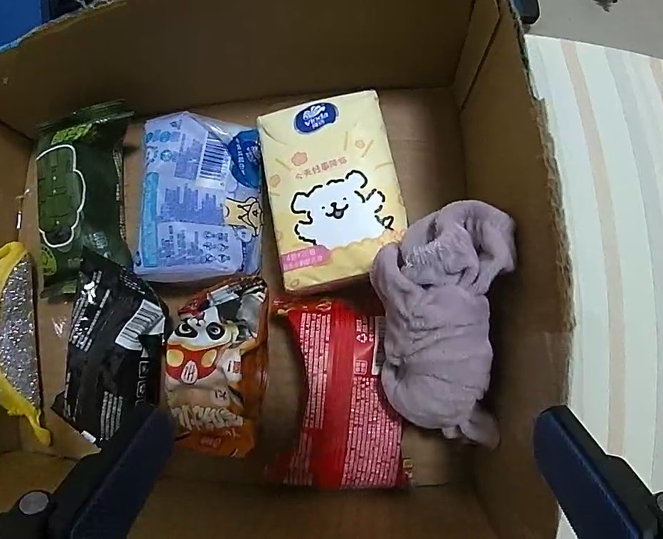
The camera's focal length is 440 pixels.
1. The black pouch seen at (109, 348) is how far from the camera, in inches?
8.3 in.
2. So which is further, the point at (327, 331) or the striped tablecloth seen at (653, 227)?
The striped tablecloth seen at (653, 227).
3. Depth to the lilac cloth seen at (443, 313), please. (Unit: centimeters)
16.0 cm.
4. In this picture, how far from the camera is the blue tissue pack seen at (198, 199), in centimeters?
22.3 cm.
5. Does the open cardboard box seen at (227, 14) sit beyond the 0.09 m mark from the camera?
Yes.
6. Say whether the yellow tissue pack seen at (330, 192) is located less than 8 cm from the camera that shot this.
No.
